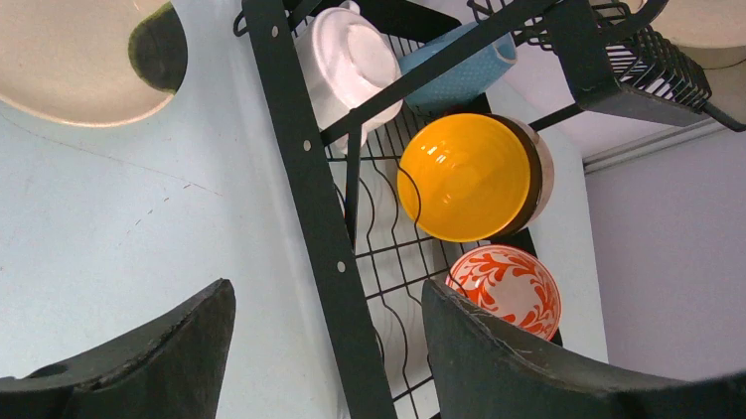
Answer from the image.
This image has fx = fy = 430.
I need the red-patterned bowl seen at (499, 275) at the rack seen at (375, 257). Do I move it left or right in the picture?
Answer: left
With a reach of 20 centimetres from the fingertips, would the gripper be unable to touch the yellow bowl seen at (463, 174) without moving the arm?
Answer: Yes
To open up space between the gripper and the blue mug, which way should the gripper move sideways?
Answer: left
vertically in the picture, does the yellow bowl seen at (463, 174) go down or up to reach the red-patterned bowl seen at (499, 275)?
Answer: down
